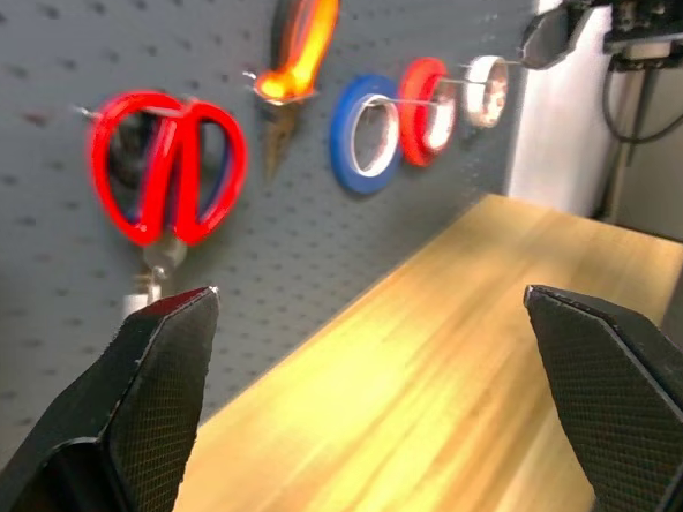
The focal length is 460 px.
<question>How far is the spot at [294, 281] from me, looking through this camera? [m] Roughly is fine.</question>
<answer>0.46 m or so.</answer>
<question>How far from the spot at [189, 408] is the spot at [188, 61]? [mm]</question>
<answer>Close to 266 mm.</answer>
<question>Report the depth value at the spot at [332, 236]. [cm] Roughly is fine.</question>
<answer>48 cm from the camera.</answer>
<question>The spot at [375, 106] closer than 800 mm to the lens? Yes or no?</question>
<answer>Yes.</answer>
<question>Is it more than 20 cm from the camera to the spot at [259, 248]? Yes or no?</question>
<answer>Yes.</answer>
